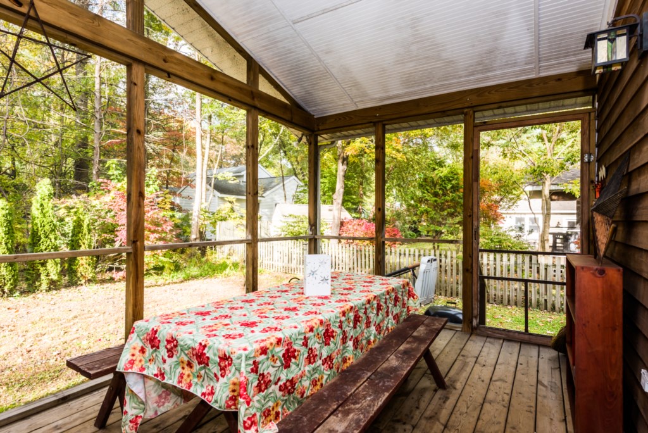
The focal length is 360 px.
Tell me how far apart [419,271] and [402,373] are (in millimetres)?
2327

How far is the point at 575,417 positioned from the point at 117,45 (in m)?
3.59

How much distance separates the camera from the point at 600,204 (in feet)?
6.91

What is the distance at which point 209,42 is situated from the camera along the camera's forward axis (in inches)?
129

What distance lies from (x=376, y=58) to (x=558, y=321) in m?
3.05

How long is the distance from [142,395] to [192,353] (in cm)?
44

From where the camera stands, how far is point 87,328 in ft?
11.4

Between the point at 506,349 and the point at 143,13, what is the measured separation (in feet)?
13.5

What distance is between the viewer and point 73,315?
3332mm

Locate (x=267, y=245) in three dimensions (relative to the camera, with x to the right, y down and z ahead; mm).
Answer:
(-664, 342, 4215)

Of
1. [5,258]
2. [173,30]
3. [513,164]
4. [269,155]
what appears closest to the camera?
[5,258]

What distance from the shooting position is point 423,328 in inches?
98.7

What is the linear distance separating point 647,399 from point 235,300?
2.04 metres

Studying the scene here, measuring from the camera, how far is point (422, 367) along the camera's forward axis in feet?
9.38

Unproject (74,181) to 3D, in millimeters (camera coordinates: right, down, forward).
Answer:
(-2071, -286, 2947)

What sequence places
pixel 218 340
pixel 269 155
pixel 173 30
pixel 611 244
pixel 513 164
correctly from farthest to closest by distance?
1. pixel 269 155
2. pixel 513 164
3. pixel 173 30
4. pixel 611 244
5. pixel 218 340

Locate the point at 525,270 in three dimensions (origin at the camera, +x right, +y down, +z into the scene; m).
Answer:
(1.99, 0.53, 3.51)

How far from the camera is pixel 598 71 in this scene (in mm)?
1989

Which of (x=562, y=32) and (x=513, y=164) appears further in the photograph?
(x=513, y=164)

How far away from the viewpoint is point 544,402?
7.54 feet

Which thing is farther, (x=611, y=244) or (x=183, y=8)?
(x=183, y=8)

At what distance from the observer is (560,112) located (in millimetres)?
3336
